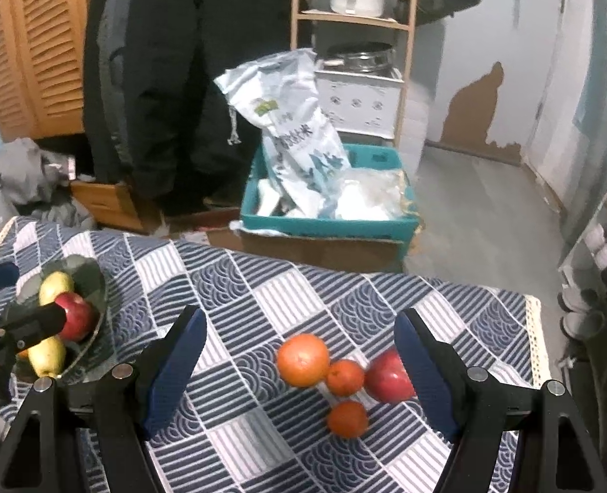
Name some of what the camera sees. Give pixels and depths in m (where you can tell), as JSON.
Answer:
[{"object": "dark glass bowl", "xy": [90, 273]}, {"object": "red apple", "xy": [387, 378], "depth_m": 0.304}, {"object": "yellow pear", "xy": [55, 285], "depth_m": 0.353}]

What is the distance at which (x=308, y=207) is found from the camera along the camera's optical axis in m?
0.607

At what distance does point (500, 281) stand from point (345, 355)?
828 mm

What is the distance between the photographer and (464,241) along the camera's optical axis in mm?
1031

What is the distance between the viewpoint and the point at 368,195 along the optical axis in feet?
1.938

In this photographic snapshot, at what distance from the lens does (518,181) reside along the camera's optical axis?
1345 mm

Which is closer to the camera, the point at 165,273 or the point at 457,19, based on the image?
the point at 165,273

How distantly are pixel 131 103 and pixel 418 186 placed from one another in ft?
3.814

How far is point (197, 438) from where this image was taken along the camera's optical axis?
0.282 metres

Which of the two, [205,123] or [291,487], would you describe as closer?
[291,487]

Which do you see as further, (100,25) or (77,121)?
(77,121)

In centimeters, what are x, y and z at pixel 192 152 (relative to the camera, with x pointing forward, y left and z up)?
(68.1, 27.3, 23.0)

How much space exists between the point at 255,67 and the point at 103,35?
37.7 centimetres

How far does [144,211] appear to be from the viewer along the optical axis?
92.8 centimetres

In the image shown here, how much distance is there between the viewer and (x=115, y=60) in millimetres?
461

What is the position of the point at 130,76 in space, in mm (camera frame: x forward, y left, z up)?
(466, 352, 342)

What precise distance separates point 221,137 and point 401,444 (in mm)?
668

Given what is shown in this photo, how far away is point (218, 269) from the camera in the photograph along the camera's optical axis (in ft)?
1.433
